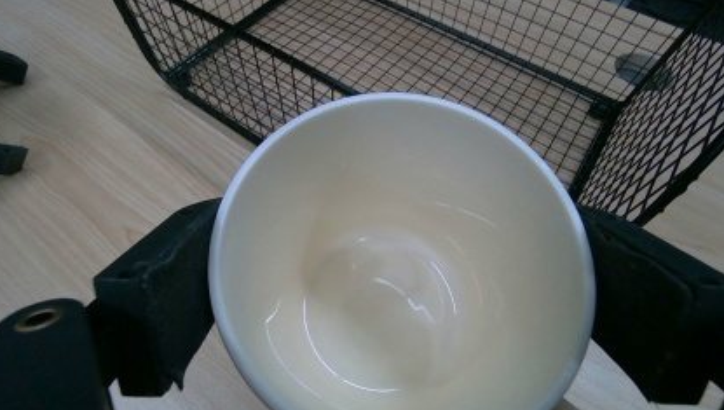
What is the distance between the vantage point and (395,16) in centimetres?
36.3

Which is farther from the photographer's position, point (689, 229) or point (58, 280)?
point (689, 229)

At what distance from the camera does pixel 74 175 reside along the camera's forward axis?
26.8 centimetres

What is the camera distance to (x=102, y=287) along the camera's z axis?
0.060 metres

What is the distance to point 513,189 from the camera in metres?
0.091

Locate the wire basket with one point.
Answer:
[477, 67]

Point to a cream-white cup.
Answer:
[400,259]

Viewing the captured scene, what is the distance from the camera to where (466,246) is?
102mm

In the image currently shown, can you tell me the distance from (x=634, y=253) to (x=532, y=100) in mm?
276

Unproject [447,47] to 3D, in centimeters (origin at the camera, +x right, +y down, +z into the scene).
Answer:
(7.7, -14.2, 34.2)

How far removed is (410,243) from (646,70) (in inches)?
14.01

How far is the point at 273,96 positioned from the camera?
12.06 inches

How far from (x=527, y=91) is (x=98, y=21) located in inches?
15.55

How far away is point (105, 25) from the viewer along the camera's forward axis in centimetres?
35.0

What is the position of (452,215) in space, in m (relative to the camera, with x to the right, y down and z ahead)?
(0.024, 0.003, 0.102)

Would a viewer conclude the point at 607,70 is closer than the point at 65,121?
No

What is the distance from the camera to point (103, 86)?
0.311 meters

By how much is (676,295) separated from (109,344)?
0.093m

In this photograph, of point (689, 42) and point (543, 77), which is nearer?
point (689, 42)
